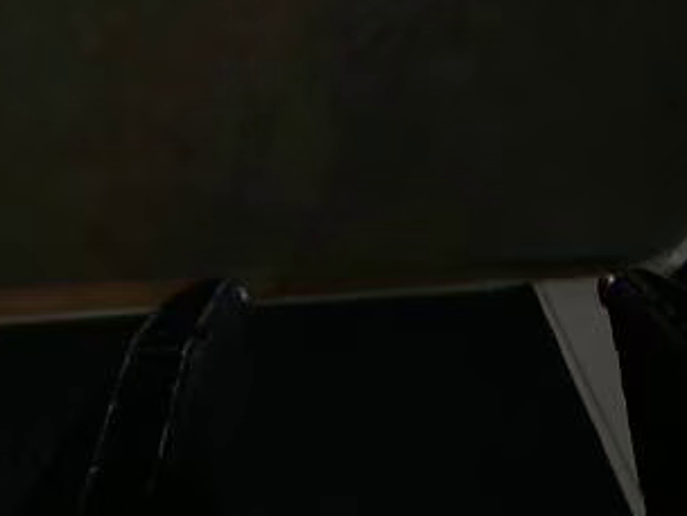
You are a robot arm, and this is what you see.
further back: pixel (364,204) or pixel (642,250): pixel (642,250)
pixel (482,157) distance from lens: 84.2 cm
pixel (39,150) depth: 67.9 cm
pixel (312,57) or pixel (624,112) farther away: pixel (624,112)
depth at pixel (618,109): 84.1 cm
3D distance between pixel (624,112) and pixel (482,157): 14.2 cm
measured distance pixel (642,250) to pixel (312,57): 58.8 cm
